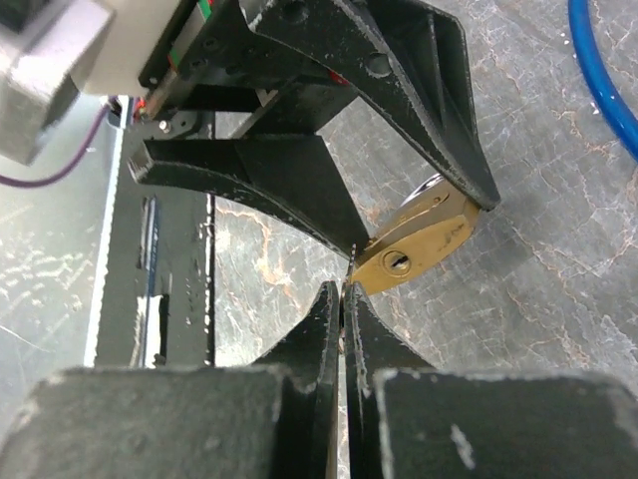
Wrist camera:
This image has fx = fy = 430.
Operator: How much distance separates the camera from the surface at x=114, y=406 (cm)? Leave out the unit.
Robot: 3.4
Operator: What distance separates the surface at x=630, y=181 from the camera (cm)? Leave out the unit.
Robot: 22.8
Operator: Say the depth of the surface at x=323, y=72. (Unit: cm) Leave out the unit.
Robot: 18.6
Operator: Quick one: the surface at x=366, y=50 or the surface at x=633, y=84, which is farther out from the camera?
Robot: surface at x=633, y=84
